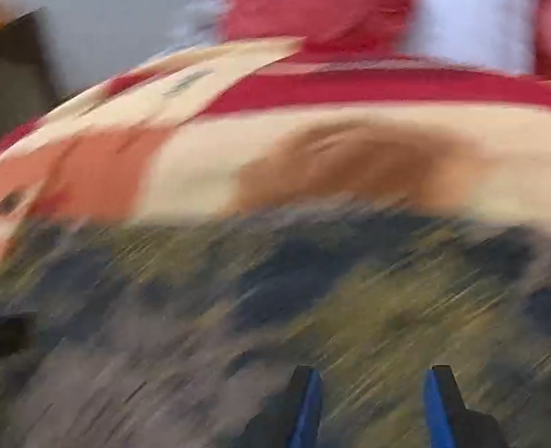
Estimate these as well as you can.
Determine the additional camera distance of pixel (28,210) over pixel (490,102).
0.080 m.
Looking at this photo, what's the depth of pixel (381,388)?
0.163 m.
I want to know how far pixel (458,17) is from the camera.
0.624 m.
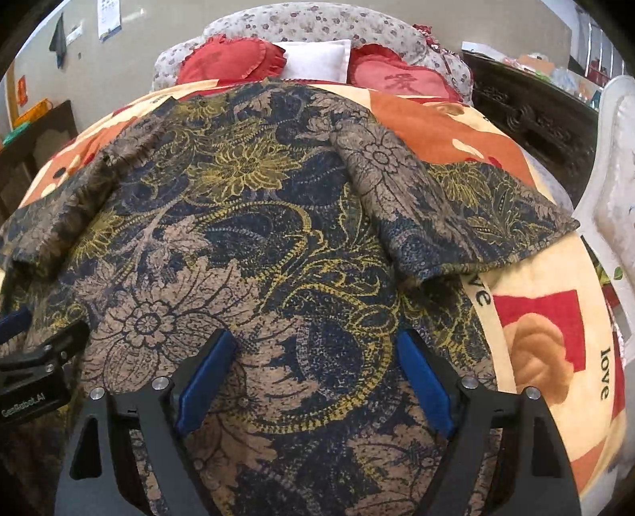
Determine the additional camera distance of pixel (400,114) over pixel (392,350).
0.156 m.
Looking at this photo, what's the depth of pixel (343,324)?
0.116 m.
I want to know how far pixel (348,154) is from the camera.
0.167 m.
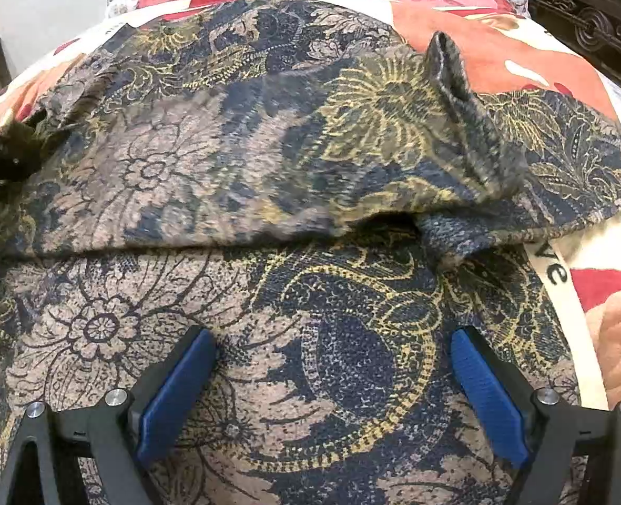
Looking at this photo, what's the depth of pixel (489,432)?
0.068 m.
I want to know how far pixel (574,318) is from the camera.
0.124 m.
